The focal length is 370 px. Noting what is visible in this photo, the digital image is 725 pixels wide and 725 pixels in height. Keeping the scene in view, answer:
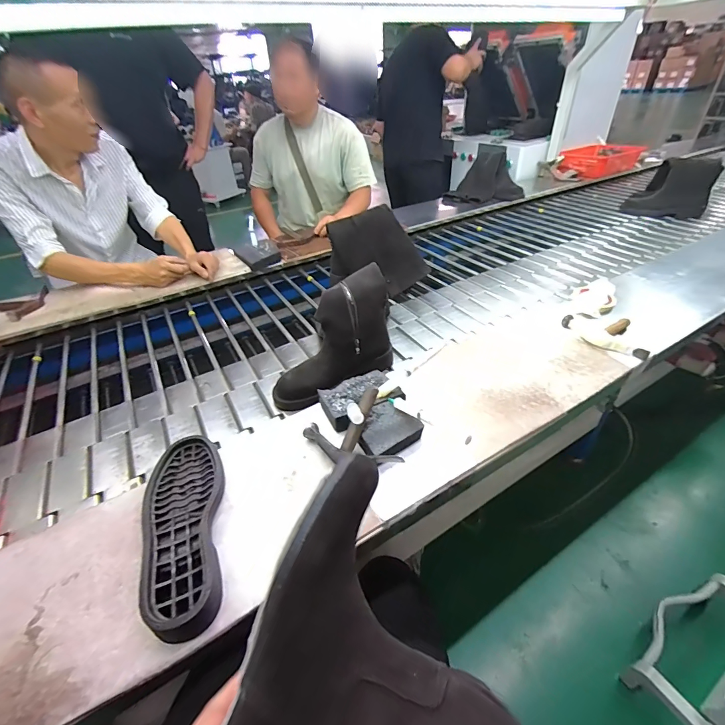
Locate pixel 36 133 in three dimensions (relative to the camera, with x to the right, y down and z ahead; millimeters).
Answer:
(-889, -626, 1019)

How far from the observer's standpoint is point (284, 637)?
0.273 metres

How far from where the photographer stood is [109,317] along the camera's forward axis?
1061 mm

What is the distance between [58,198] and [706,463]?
2591mm

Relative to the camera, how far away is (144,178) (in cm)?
124.2

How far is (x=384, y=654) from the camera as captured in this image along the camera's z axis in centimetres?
28.2

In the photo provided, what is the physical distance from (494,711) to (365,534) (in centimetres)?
23.3

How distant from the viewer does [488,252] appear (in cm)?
158.0

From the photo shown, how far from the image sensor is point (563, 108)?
1.832 metres

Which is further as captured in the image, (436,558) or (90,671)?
(436,558)

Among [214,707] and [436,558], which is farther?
[436,558]

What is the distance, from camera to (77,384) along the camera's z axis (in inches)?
44.33

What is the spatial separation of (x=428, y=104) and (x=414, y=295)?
4.644ft

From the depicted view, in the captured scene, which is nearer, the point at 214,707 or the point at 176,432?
the point at 214,707

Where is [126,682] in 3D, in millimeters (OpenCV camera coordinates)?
(-240, 325, 380)

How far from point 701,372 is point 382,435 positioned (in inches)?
48.28

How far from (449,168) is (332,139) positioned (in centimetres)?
107.4

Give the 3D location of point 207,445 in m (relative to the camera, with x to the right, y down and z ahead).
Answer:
(-0.246, 0.131, 0.592)

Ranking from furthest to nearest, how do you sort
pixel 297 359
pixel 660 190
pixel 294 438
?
pixel 660 190, pixel 297 359, pixel 294 438

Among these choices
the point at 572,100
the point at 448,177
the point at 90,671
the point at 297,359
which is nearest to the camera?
the point at 90,671

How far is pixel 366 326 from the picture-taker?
750mm

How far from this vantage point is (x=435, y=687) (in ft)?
0.910

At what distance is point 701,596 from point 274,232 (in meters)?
1.878
